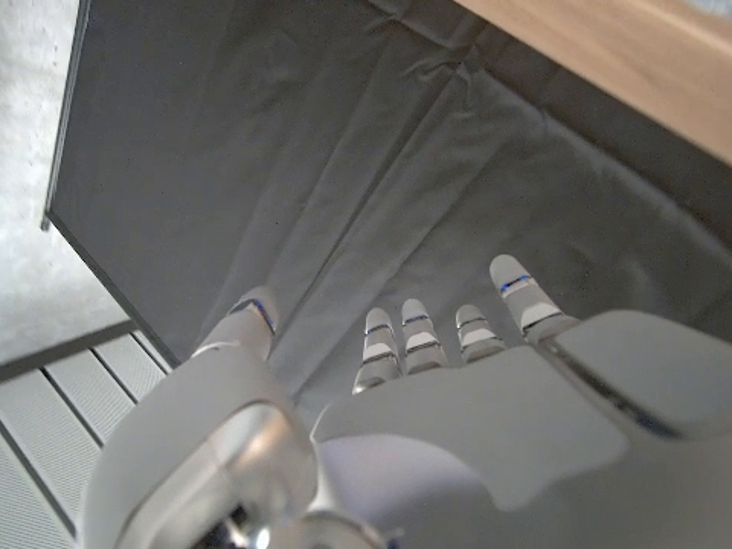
**Measured from the camera, is point (x=505, y=105) farther than point (x=147, y=292)?**
no

**Depth of point (x=671, y=112) from the viewer? A rough figure will do.**
about 0.41 m

**What is the distance between the camera and point (x=133, y=199)? A rough figure will do.**
about 0.72 m

**What depth would a depth sensor at the camera report for point (x=157, y=197)? A rough figure will do.**
about 0.70 m

